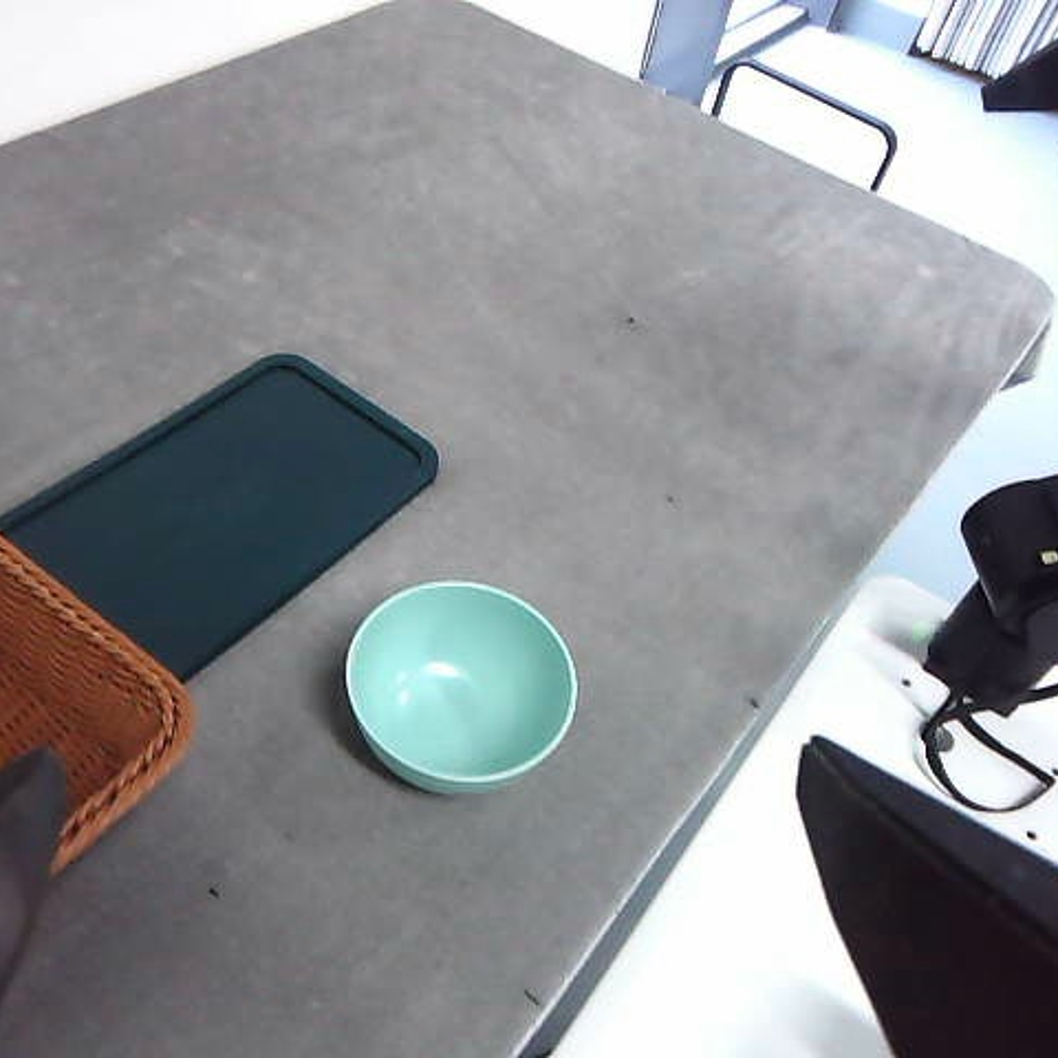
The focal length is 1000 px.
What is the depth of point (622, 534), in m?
0.668
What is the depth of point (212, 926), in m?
0.474
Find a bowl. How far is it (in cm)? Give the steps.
Location: (459, 677)
Opposite edges: (349, 687), (576, 687)
Size in the image = 576 - 349 = 227 px
Real size ≈ 11.9 cm
Distance = focal length * real size / size in the image = 1000 * 11.9 / 227 = 52.4 cm
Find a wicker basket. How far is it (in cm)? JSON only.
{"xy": [25, 660], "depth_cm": 53.0}
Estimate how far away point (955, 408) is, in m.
0.796
